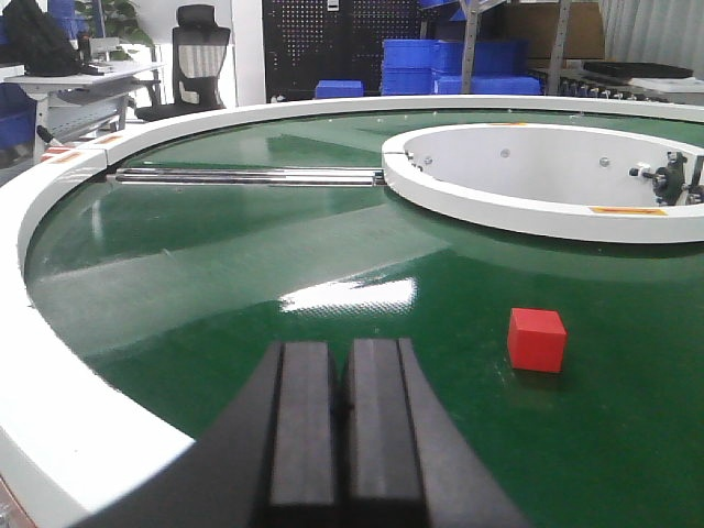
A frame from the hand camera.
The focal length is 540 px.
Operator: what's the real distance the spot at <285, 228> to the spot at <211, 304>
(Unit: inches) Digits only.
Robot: 8.4
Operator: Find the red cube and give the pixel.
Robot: <538, 338>
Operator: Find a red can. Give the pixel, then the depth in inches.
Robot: Red can not found.
